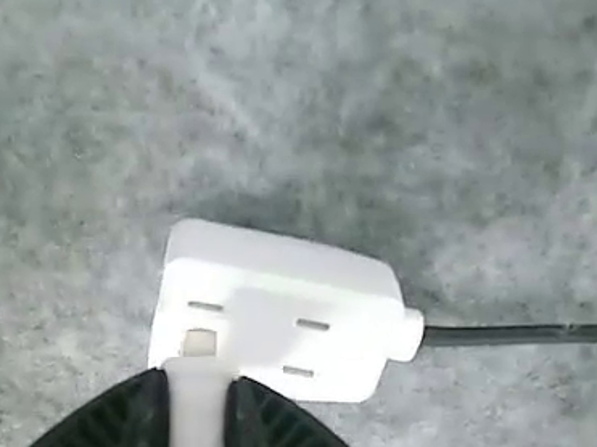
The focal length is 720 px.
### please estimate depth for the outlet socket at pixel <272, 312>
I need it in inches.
The outlet socket at pixel <272, 312> sits about 5.5 inches away.

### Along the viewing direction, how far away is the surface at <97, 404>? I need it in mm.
112 millimeters from the camera.

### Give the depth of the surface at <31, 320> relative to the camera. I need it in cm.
About 16.0 centimeters from the camera.

